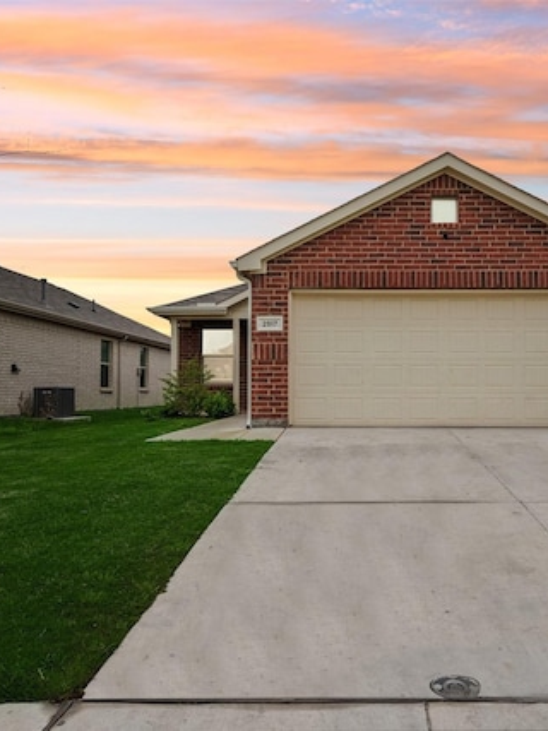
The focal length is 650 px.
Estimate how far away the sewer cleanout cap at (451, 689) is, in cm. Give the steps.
Edges: (429, 687), (481, 687)
Physical size ≈ 27.0 cm
Size in pixels = 481 - 429 = 52 px
Depth = focal length * physical size / size in pixels = 650 * 27.0 / 52 = 337.5 cm
